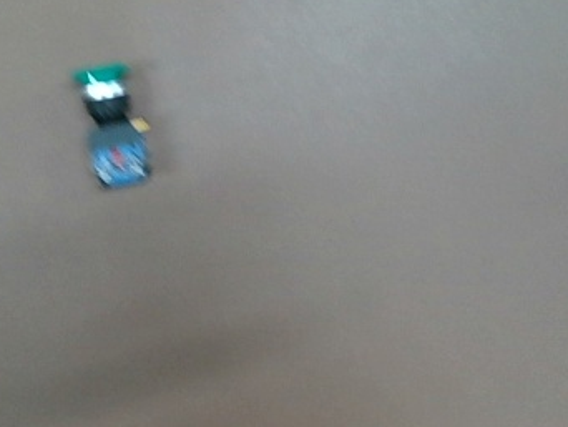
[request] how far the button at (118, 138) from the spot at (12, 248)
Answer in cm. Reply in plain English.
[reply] Just about 12.1 centimeters.
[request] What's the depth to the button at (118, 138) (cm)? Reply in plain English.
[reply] The camera is 43.2 centimeters from the button at (118, 138).
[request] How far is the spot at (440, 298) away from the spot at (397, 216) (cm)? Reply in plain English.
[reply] It's about 7.2 centimeters.
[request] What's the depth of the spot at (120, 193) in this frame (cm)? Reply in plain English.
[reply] Approximately 46.3 centimeters.
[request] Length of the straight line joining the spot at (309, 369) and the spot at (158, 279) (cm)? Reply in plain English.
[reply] Around 13.4 centimeters, point to point.
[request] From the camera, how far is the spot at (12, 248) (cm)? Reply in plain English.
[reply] Depth: 46.5 centimeters.
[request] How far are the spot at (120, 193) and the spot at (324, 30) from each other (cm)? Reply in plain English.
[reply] About 18.2 centimeters apart.
